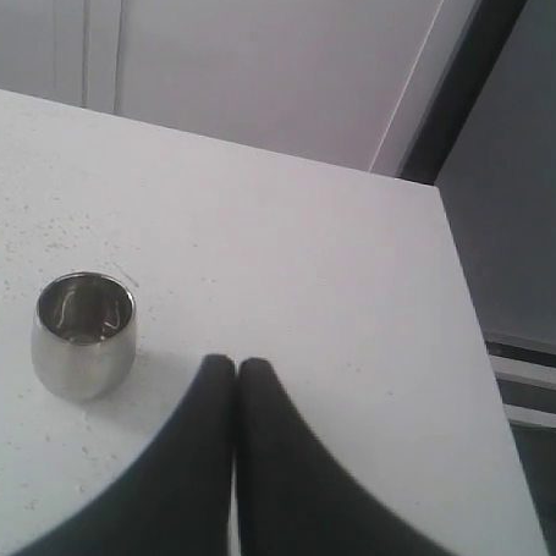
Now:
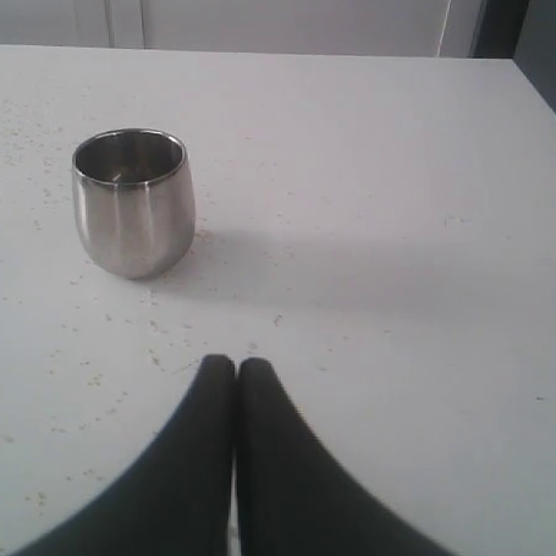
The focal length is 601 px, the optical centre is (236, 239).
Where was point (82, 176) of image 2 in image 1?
[41, 326]
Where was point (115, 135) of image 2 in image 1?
[75, 277]
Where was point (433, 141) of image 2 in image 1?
[351, 274]
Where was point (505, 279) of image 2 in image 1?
[376, 437]
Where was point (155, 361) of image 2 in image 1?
[82, 489]
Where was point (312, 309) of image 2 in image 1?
hidden
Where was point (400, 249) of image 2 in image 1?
[300, 394]
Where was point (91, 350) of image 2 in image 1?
[29, 471]
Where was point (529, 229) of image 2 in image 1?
[407, 386]
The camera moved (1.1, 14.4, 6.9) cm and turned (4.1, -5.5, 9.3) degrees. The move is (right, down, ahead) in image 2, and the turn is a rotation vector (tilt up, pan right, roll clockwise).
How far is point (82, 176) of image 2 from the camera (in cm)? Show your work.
Same point in image 1: (41, 326)
Lens distortion: small
With the camera's turn undone = (41, 326) rotated by (-4.1, 5.5, -9.3) degrees = (120, 393)
Disparity in y = 393 - 176 = 217 px
Pixels from centre = 393 - 239 = 154 px
Depth = (focal length · move down - pixels from centre · move ahead) / disparity = (601 · 14.4 - 154 · 6.9) / 217 = (8654.4 - 1062.6) / 217 = 7591.8 / 217 = 35.0 cm
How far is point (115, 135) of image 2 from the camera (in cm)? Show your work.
Same point in image 1: (75, 277)
Lens distortion: small
With the camera's turn undone = (75, 277) rotated by (-4.1, 5.5, -9.3) degrees = (146, 340)
Disparity in y = 340 - 135 = 205 px
Pixels from centre = 340 - 239 = 101 px
Depth = (focal length · move down - pixels from centre · move ahead) / disparity = (601 · 14.4 - 101 · 6.9) / 205 = (8654.4 - 696.9) / 205 = 7957.5 / 205 = 38.8 cm
